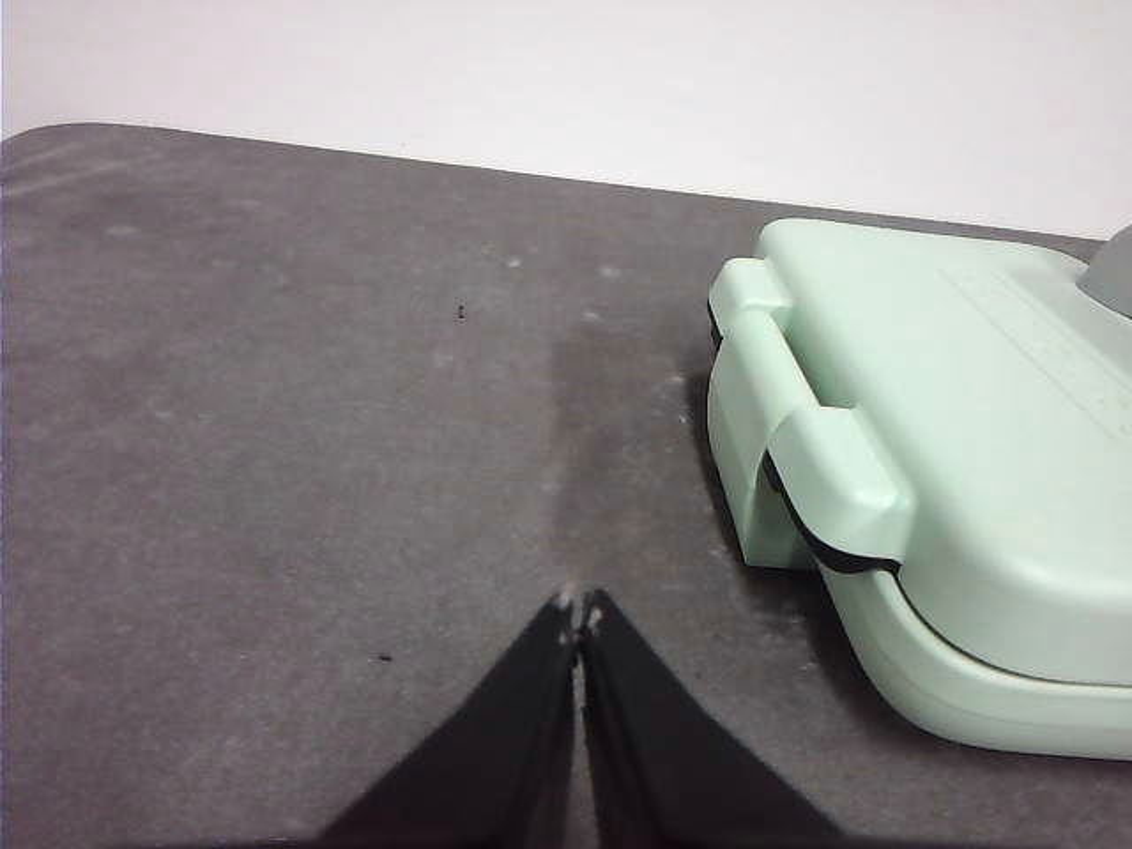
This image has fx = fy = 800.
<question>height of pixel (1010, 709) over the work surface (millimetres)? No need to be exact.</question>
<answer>46 mm</answer>
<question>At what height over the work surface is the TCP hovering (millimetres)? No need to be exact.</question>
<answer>116 mm</answer>
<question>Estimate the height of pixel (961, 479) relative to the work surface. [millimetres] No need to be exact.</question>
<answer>88 mm</answer>
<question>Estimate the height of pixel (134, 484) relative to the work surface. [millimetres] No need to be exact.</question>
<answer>0 mm</answer>
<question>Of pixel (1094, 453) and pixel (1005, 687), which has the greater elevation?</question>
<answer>pixel (1094, 453)</answer>
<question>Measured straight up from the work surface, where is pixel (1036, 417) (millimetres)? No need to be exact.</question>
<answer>90 mm</answer>
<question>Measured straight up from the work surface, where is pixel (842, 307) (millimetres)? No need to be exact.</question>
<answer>88 mm</answer>
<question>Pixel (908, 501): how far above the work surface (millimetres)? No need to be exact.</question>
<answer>80 mm</answer>
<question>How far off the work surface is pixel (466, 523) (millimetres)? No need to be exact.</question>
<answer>0 mm</answer>
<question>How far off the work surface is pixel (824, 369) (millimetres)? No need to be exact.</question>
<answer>77 mm</answer>
